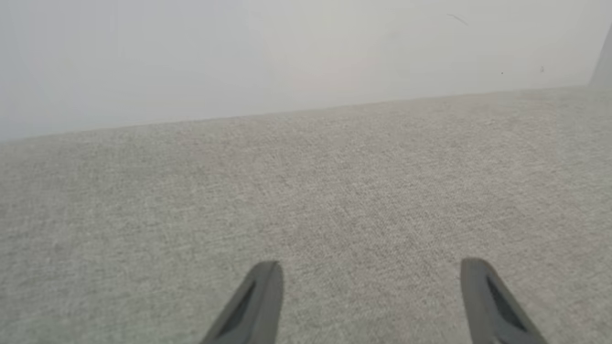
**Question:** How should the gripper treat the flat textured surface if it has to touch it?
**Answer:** Touch it lightly and avoid scraping the fingertips across it.

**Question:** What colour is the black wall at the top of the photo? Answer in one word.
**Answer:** White

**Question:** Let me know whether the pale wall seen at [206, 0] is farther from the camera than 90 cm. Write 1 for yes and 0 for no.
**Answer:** 0

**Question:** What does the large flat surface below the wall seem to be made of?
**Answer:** It seems to be made of a woven fabric or carpet-like material.

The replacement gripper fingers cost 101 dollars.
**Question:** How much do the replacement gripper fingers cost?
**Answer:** The replacement gripper fingers cost 101 dollars.

